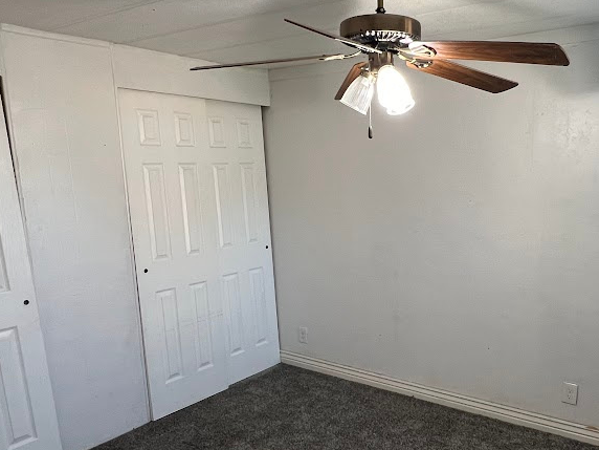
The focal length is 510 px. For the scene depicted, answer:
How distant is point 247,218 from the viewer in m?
3.81

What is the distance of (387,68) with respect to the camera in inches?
68.2

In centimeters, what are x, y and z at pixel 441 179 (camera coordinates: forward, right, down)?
(301, 86, -27)

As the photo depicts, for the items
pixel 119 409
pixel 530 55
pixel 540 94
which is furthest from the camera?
pixel 119 409

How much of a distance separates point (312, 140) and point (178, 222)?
1.06 meters

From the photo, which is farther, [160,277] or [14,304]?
[160,277]

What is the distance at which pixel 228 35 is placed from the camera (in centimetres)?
272

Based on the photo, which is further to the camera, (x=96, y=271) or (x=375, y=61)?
(x=96, y=271)

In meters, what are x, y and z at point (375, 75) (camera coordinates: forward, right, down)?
(1.80, 0.27, -0.52)

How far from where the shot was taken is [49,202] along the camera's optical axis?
282cm

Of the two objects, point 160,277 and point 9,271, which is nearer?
point 9,271

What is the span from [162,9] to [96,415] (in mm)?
2165

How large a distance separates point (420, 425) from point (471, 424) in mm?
310

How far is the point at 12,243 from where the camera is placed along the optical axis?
2.68 m

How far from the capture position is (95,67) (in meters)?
2.97

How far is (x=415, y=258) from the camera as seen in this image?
10.5 ft

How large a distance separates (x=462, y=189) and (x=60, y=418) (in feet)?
8.35

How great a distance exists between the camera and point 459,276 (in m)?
3.00

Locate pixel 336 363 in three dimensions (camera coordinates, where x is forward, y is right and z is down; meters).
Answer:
(3.72, 0.28, 1.03)

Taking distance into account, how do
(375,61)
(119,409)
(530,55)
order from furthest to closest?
1. (119,409)
2. (375,61)
3. (530,55)

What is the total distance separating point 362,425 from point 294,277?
4.23ft

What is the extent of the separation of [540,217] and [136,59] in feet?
7.96

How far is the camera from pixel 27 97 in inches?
108
